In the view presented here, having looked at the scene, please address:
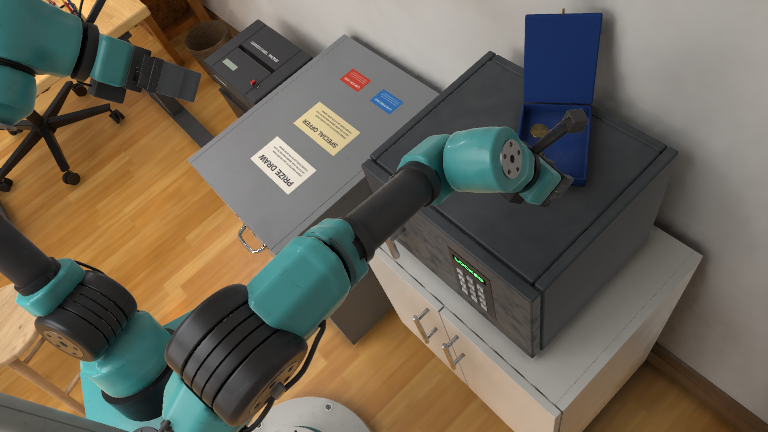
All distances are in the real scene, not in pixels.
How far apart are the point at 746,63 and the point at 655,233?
0.471 meters

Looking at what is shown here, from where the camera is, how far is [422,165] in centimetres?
71.1

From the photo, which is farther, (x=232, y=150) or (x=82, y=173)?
(x=82, y=173)

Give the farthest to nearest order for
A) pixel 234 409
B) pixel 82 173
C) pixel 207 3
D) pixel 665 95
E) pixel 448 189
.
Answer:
pixel 207 3 > pixel 82 173 > pixel 665 95 > pixel 448 189 > pixel 234 409

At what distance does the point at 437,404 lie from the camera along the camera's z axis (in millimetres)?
1792

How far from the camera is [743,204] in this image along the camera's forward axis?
0.964 metres

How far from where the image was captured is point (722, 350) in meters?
1.361

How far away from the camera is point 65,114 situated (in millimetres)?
2802

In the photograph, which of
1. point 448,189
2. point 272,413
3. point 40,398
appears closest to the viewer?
point 448,189

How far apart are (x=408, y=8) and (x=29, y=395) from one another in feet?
6.699

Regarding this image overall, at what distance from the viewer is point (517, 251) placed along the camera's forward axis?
89.0 centimetres

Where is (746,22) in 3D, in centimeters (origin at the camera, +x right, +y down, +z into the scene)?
(47.7, -25.5, 73.1)

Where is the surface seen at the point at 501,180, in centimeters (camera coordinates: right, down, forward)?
(14.6, -4.4, 68.7)

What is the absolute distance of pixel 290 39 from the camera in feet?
7.443

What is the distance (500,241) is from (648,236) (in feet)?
1.427

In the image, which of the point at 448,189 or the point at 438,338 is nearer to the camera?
the point at 448,189

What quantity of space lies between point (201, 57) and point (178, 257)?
39.31 inches

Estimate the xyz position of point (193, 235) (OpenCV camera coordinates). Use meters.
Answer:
(-0.819, 0.084, 2.384)

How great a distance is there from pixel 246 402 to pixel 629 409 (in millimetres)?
1487

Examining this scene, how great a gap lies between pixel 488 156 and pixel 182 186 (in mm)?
2151

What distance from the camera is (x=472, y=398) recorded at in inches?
69.93

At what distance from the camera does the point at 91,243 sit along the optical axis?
2496 millimetres

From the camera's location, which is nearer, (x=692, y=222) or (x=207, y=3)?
(x=692, y=222)
